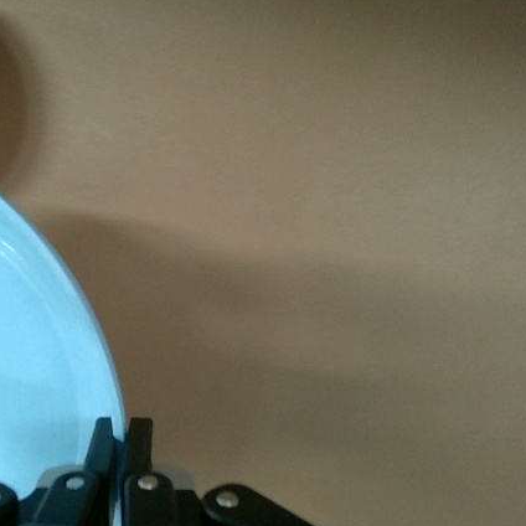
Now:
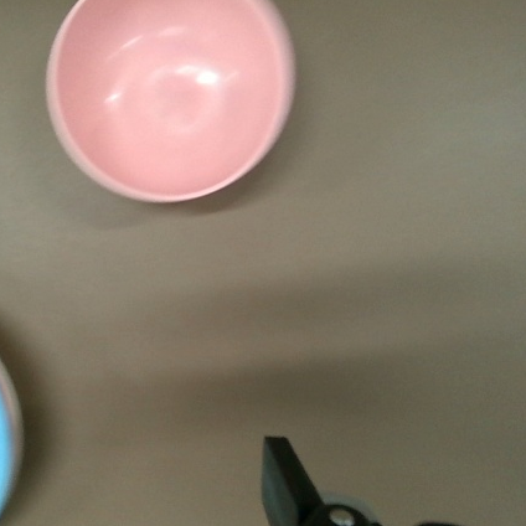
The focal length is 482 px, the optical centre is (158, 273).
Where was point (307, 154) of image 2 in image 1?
[32, 190]
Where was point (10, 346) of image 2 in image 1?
out of view
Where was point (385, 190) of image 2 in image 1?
[96, 251]
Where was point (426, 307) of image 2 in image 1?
hidden
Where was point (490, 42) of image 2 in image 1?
[242, 142]
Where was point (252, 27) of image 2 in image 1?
out of view
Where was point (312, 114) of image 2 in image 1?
[48, 152]
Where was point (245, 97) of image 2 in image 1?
out of view
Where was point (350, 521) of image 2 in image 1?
on the gripper
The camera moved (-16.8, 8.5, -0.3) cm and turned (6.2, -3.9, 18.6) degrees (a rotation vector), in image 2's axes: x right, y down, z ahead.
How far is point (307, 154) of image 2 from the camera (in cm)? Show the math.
Match in image 1: (32, 190)
Lens distortion: small
Corrected for the turn = (32, 190) rotated by (-6.2, 3.9, -18.6) degrees = (56, 281)
Disparity in x = 56 - 307 = -251 px
Pixels from centre = 56 - 158 = -102 px
Depth = (focal length * move right - pixels from centre * move ahead) / disparity = (482 * (-16.8) - (-102) * (-0.3)) / (-251) = (-8097.6 - 30.6) / (-251) = -8128.2 / (-251) = 32.4 cm
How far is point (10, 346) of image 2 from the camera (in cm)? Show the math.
Match in image 1: out of view, so can't triangulate
Depth by eye: about 34.2 cm
